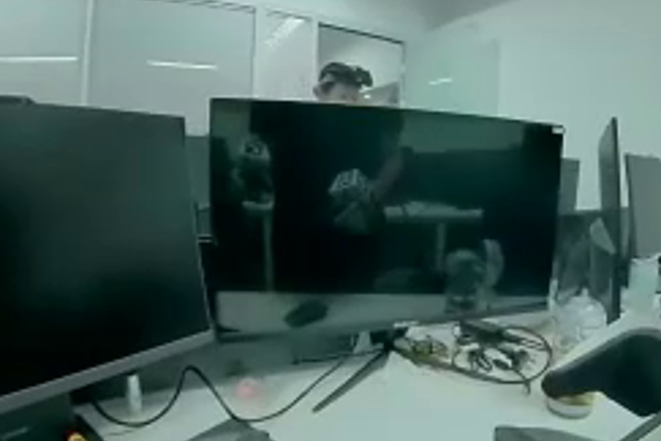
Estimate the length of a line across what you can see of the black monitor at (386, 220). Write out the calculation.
Actual size: about 35.3 cm
Edge pixels: (386, 110), (386, 325)
Size in pixels = 325 - 110 = 215 px
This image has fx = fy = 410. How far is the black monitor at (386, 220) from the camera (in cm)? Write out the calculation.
Distance = focal length * actual size / size in pixels = 410 * 35.3 / 215 = 67.3 cm
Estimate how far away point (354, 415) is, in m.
0.593
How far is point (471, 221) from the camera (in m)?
0.708
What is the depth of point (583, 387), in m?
0.280
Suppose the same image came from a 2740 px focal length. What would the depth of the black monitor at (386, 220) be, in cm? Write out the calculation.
Distance = focal length * actual size / size in pixels = 2740 * 35.3 / 215 = 449.9 cm
